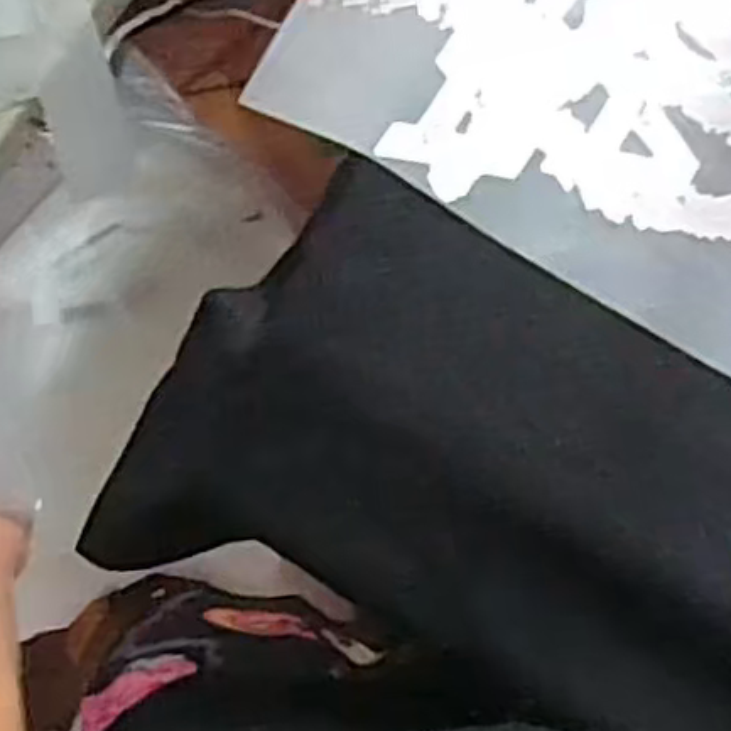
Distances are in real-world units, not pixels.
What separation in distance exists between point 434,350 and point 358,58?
131mm

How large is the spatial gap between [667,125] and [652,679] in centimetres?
22.2

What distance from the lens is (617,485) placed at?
44.6 centimetres

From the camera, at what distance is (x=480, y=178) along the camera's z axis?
1.441ft

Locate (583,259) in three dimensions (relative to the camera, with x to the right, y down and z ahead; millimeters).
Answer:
(89, -45, 446)

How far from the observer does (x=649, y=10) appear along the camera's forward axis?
1.482ft

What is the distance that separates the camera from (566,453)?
44.5cm

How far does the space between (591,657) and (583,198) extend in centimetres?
18.2

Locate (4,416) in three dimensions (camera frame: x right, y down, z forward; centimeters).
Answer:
(-27.6, 3.8, 79.8)

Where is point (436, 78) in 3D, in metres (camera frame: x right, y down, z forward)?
(0.030, -0.121, 0.437)

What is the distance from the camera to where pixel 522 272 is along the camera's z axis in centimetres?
44.2

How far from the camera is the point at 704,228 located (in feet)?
1.489

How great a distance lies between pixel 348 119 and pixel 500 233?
8.0cm

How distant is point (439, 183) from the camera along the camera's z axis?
436 millimetres

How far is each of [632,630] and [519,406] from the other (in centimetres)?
9.6

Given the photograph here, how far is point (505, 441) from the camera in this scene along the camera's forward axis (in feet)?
1.453

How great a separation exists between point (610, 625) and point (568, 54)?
9.12 inches

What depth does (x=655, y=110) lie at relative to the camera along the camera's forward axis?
0.451 meters
